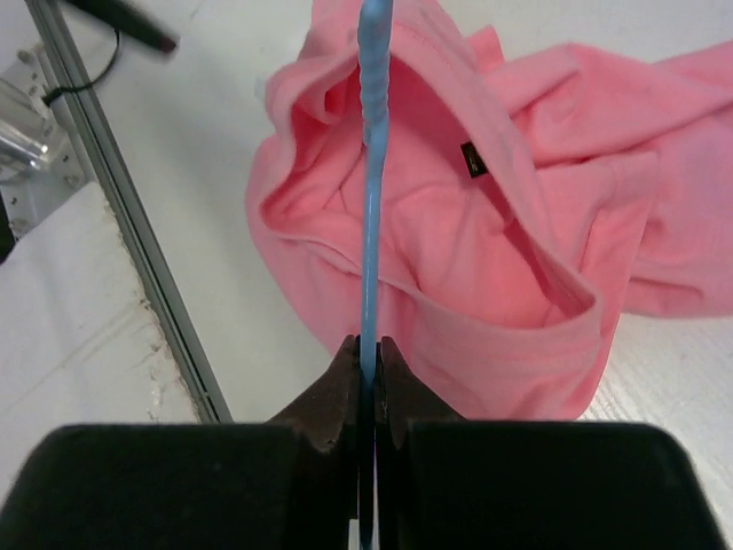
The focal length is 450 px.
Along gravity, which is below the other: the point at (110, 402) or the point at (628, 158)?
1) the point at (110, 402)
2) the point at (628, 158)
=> 1
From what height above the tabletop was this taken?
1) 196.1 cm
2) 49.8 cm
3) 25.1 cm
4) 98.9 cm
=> 3
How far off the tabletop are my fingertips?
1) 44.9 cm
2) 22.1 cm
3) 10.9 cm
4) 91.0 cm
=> 3
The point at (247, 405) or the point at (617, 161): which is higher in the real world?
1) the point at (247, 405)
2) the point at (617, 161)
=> 2
